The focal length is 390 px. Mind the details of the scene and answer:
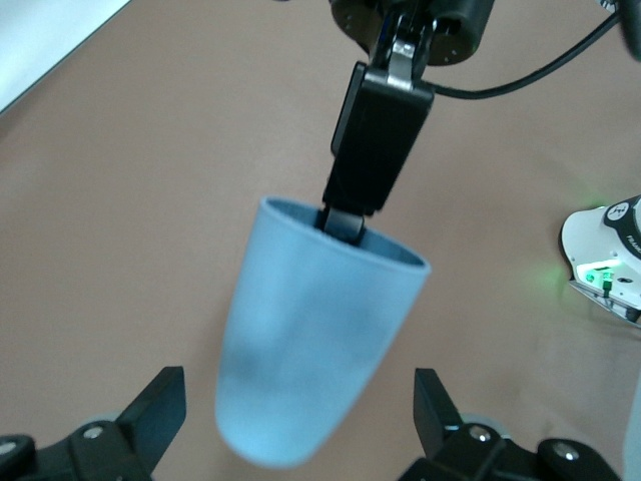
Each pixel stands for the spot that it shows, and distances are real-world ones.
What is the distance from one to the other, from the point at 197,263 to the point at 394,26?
1.547 ft

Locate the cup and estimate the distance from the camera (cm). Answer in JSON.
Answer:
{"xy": [311, 352], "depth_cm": 25.2}

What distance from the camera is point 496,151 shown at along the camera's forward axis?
80.4cm

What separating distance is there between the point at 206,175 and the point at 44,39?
1.155ft

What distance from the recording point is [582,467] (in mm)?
91

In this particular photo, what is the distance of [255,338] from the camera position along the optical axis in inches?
10.29

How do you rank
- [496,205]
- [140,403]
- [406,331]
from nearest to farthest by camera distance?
[140,403], [406,331], [496,205]

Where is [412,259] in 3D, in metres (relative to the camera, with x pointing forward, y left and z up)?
(0.287, -0.065, -0.010)

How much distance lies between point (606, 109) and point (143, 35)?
1024 millimetres

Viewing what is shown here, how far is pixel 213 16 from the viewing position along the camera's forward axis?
73.1 cm

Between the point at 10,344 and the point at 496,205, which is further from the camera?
the point at 496,205

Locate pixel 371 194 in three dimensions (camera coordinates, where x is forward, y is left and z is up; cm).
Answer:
(25.7, -3.1, 3.3)

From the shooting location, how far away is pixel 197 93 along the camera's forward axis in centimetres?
68.2

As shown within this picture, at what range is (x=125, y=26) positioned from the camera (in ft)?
2.244

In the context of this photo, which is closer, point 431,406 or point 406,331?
point 431,406

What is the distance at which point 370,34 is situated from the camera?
0.263 metres

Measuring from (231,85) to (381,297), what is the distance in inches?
23.44

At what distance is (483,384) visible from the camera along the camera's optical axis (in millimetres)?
664
